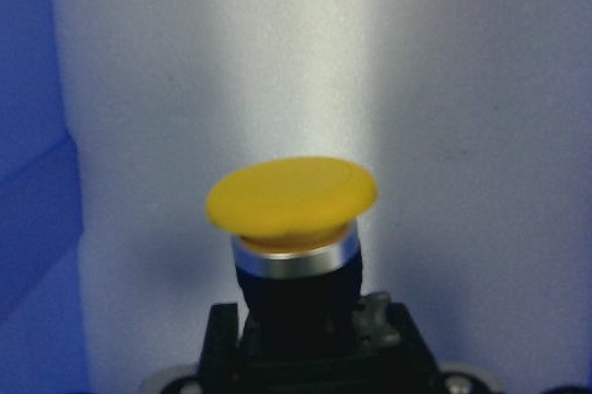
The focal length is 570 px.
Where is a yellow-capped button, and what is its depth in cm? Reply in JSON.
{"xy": [294, 200], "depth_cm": 14.4}
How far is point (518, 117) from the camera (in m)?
0.185
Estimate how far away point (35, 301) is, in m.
0.174
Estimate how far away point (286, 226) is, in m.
0.140
